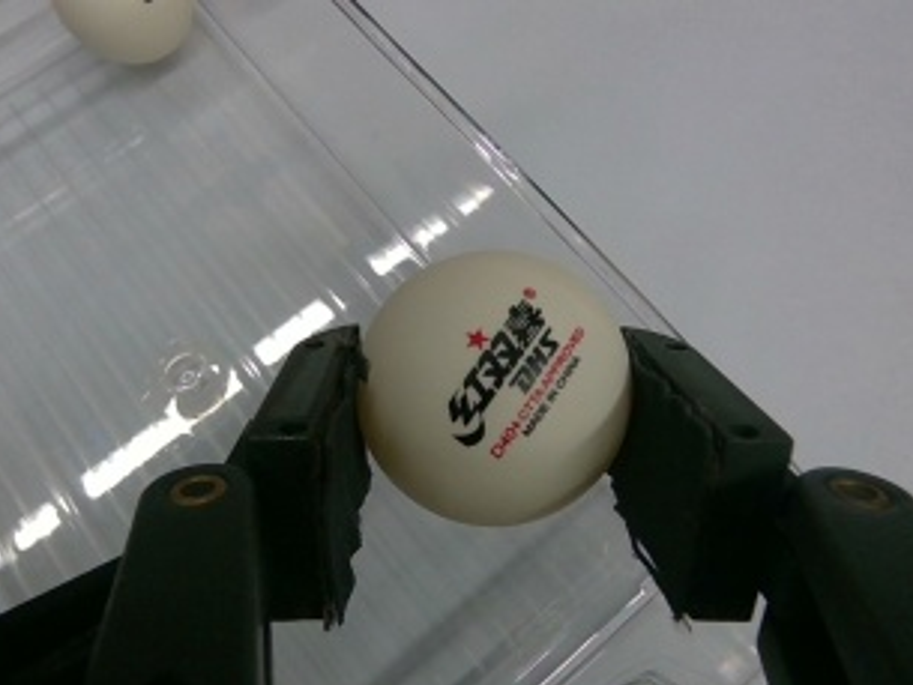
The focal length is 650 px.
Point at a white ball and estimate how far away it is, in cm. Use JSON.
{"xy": [130, 31], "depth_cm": 18.7}
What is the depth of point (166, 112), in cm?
21.2
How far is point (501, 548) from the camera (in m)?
0.178
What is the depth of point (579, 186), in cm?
20.6
